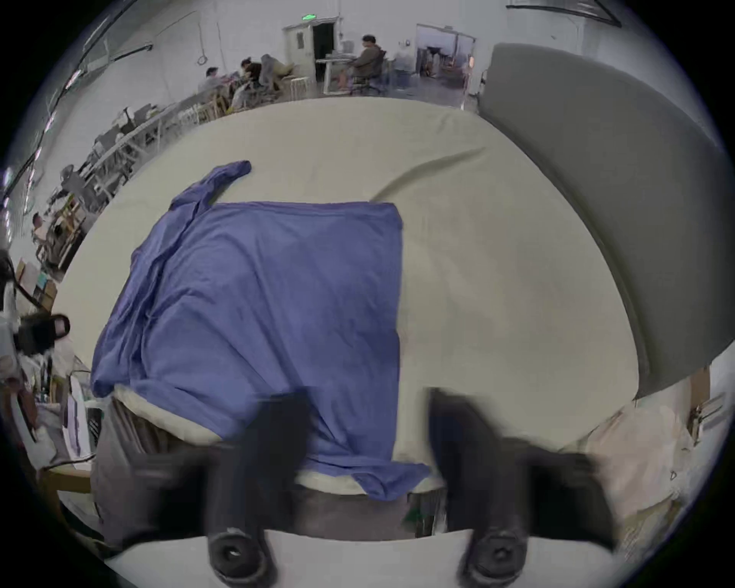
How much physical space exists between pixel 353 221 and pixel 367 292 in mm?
125

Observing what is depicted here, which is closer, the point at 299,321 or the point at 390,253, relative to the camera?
the point at 299,321

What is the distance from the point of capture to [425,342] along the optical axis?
233mm

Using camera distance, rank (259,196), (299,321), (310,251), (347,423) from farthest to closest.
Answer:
(259,196) → (310,251) → (299,321) → (347,423)

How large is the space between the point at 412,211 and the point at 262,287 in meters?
0.262

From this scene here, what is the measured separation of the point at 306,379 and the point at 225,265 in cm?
20.7

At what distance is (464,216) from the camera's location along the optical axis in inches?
13.55

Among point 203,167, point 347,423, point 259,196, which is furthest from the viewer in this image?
point 203,167

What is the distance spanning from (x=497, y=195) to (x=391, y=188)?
0.243 meters

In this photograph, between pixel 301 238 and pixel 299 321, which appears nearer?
pixel 299 321

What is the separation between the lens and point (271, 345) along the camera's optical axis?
0.736ft

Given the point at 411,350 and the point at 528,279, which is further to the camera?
the point at 528,279

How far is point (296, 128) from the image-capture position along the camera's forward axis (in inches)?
22.44

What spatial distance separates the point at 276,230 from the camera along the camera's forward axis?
12.25 inches

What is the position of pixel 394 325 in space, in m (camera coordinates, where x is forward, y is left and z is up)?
(0.241, -0.031, -0.035)

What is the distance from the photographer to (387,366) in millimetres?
218

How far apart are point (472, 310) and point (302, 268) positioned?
0.738ft

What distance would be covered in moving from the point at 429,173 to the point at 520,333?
0.364 m

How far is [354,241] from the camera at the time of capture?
298 millimetres

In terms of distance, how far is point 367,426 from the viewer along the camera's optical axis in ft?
0.628

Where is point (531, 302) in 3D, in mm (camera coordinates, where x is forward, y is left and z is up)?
(261, -240, -12)

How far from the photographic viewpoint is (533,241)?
326mm

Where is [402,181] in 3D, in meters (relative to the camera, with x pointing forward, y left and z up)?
(0.387, -0.069, 0.220)
